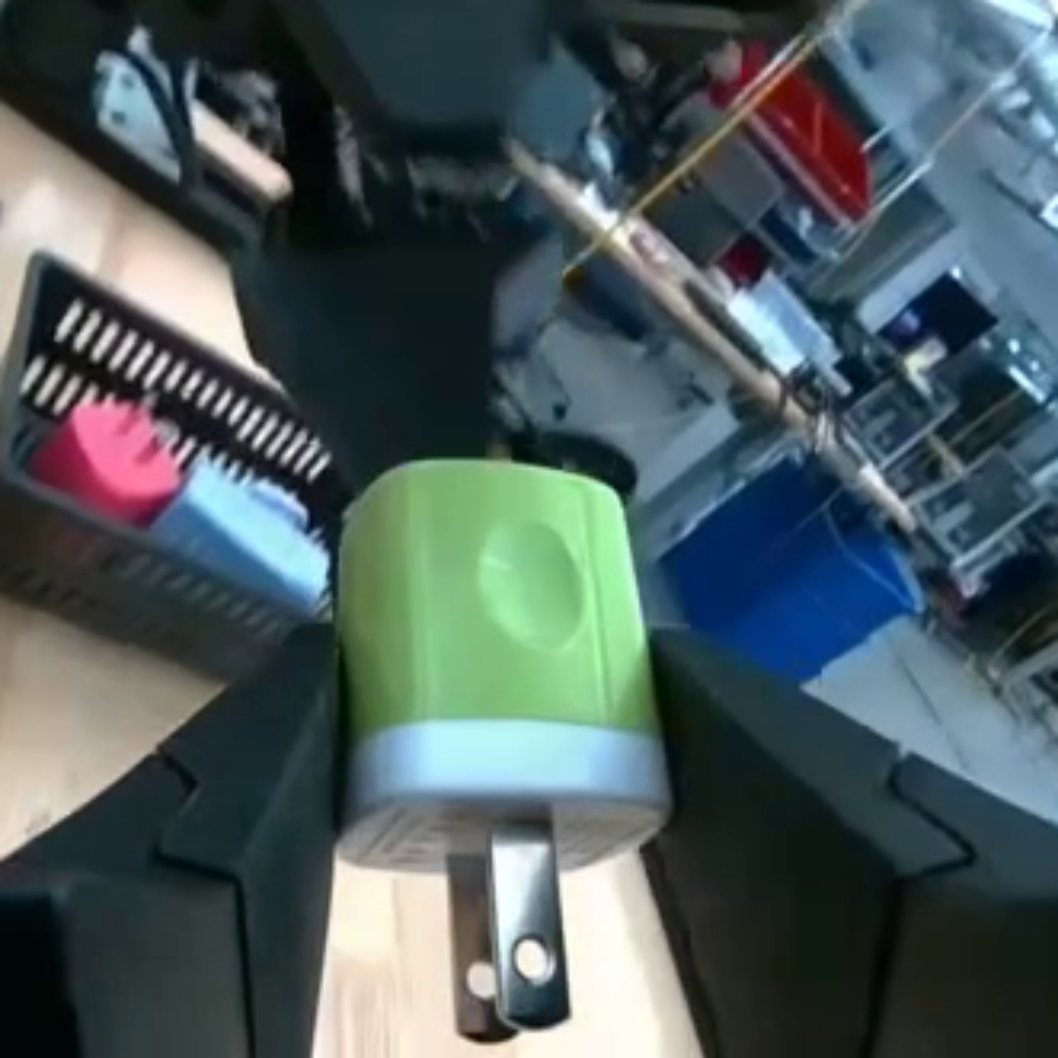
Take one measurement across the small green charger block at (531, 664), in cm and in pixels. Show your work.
Physical size ≈ 2.8 cm
Edge pixels: (343, 664), (650, 664)
Apparent size = 650 - 343 = 307 px
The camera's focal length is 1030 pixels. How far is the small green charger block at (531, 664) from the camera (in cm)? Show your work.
Distance from the camera = focal length × physical size / apparent size = 1030 × 2.8 / 307 = 9.4 cm
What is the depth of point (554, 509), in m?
0.094
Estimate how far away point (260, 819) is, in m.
0.064
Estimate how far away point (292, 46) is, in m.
0.162
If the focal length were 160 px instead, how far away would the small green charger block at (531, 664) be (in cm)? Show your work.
Distance from the camera = focal length × physical size / apparent size = 160 × 2.8 / 307 = 1.5 cm
